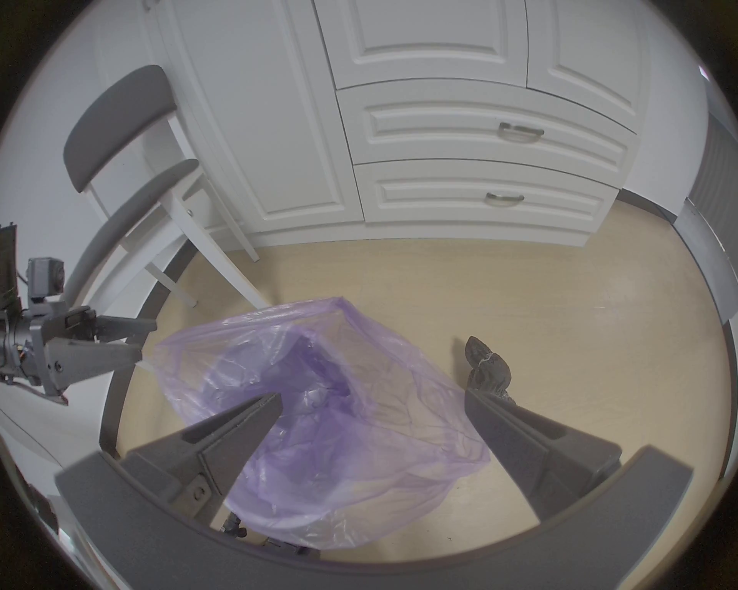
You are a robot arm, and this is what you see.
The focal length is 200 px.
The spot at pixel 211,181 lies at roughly 48.5cm from the camera.
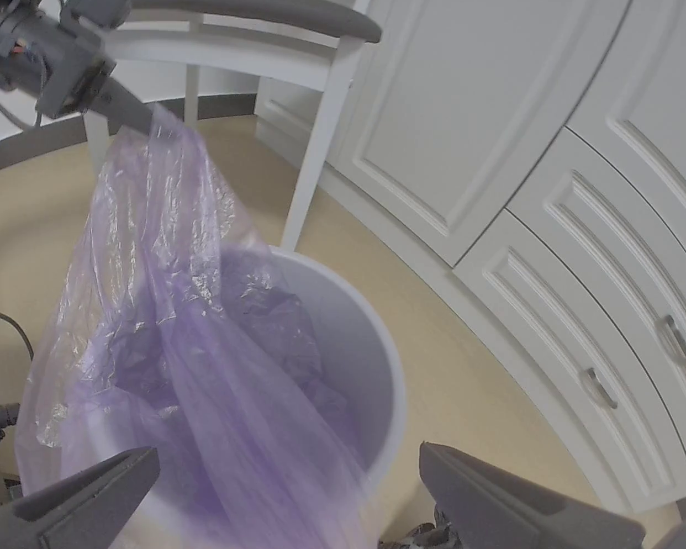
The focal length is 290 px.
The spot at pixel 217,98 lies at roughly 93.6cm from the camera.
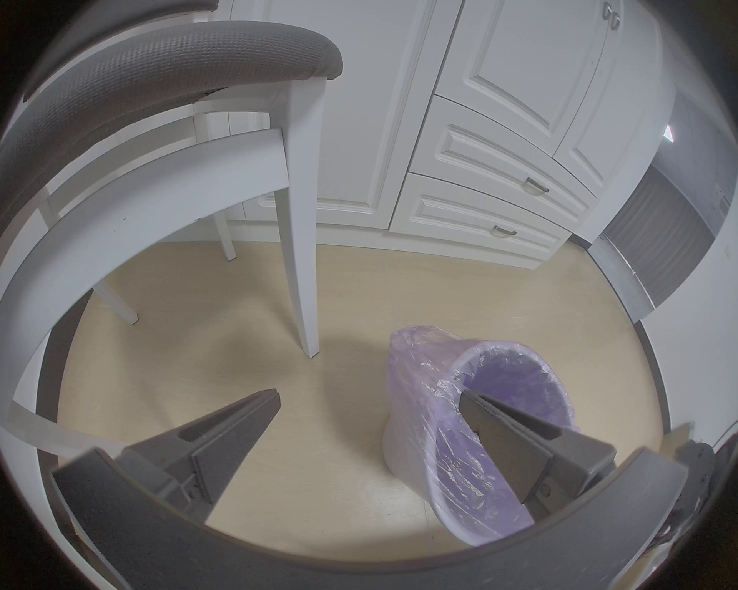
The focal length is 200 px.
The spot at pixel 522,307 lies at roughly 62.3cm from the camera.
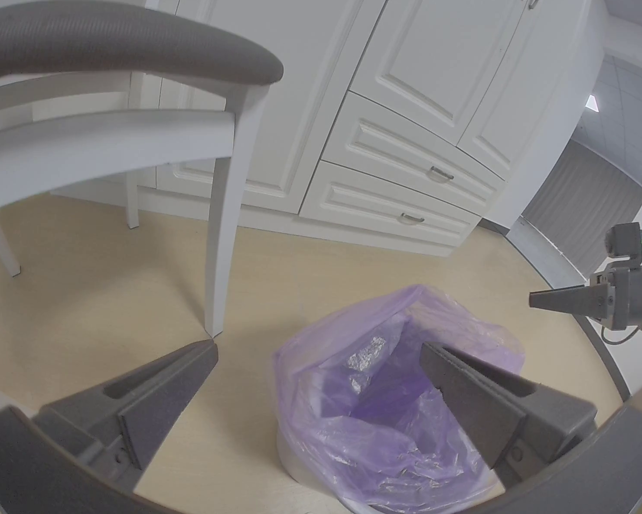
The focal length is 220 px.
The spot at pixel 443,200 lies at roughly 72.7cm from the camera.
